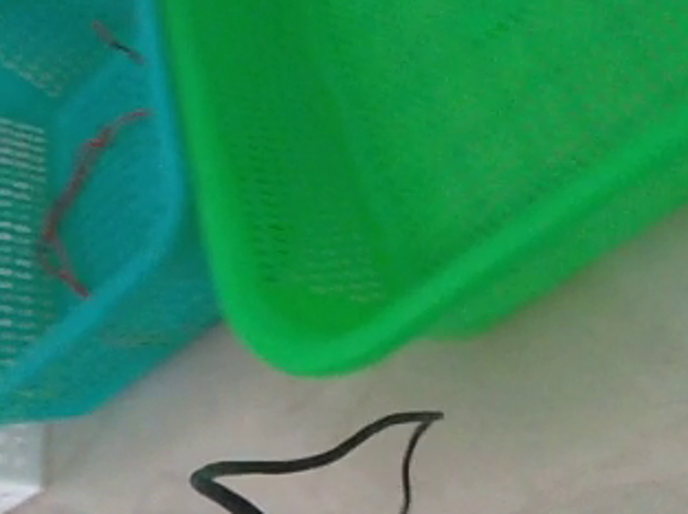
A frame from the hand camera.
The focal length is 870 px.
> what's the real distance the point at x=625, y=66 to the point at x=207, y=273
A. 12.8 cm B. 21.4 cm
B
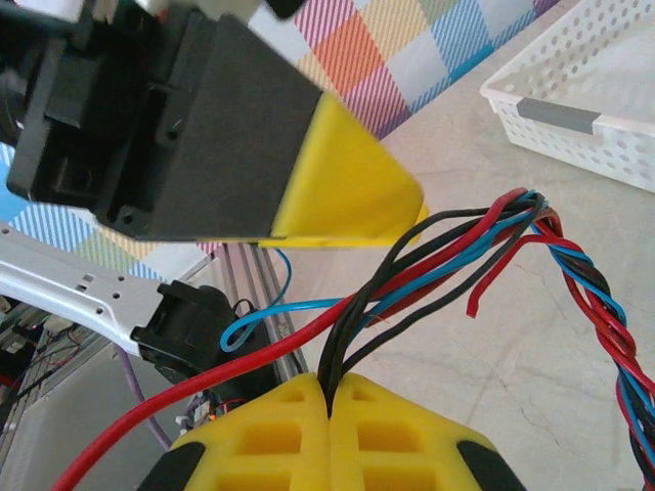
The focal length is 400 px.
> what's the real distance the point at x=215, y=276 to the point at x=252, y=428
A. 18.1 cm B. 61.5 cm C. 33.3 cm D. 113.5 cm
B
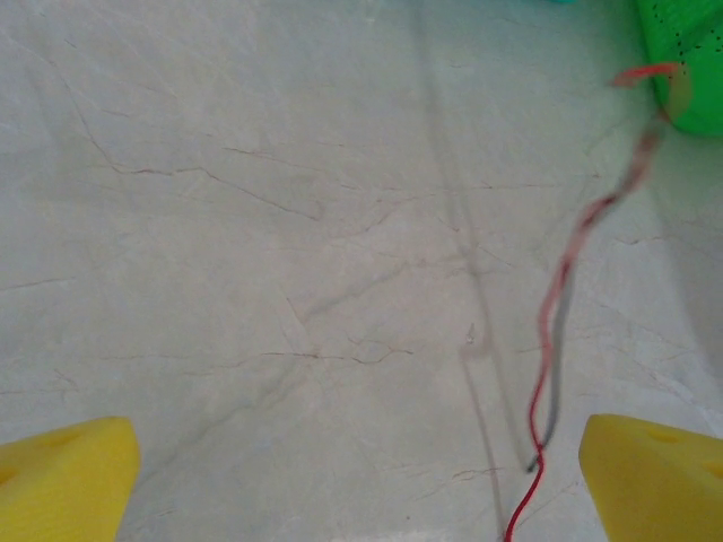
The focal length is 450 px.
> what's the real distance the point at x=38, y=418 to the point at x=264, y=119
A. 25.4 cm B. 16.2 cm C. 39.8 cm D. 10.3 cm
B
